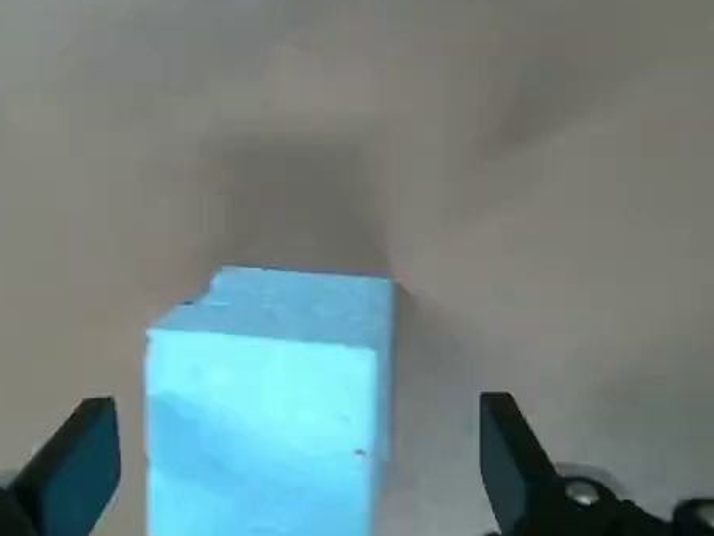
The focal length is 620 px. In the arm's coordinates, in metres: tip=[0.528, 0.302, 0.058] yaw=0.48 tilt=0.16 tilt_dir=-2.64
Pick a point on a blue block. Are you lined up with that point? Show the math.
Blue block: pixel (267, 371)
Going straight down, the gripper lands at: (304, 400)
Gap right in the image ≈ -0.008 m
Gap up in the image ≈ 0.010 m
Image right, in the arm's axes = (cos(yaw), sin(yaw)) = (cos(0.48), sin(0.48)) = (0.887, 0.462)
Image up, in the arm's axes = (-sin(yaw), cos(yaw)) = (-0.462, 0.887)
Move = gap right × image right + gap up × image up = -0.008 × (0.887, 0.462) + 0.010 × (-0.462, 0.887) = (-0.012, 0.005) m
Target = tip + move = (0.528, 0.302) + (-0.012, 0.005) = (0.516, 0.307) m
Distance to move = √((-0.012)² + 0.005²) = 0.013 m
Lined up (within 0.02 m)? 0.013 < 0.02, so yes
